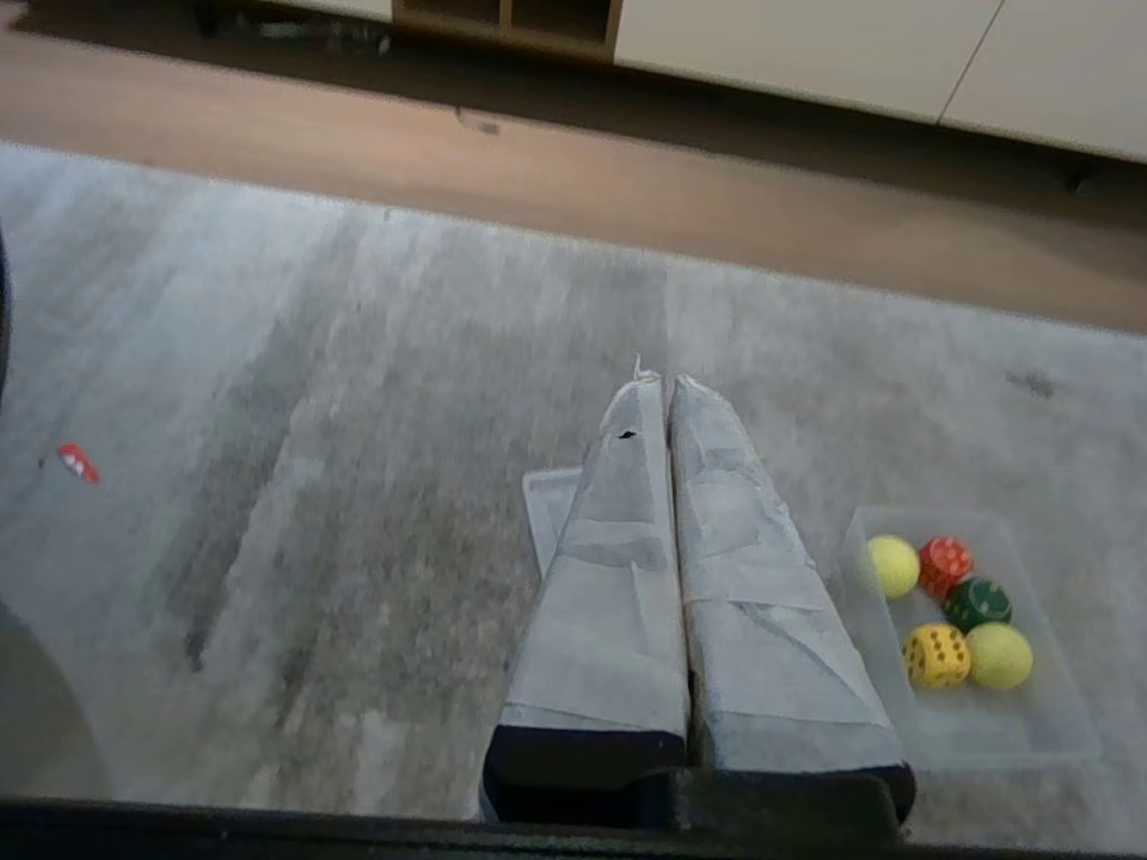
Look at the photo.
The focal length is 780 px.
Q1. Is it left or right that the yellow die needs to move in order to be horizontally centred in the image?
A1. Left.

Q2. Is the yellow die thinner than 10 cm across? Write 1 for yes and 0 for no.
A2. 1

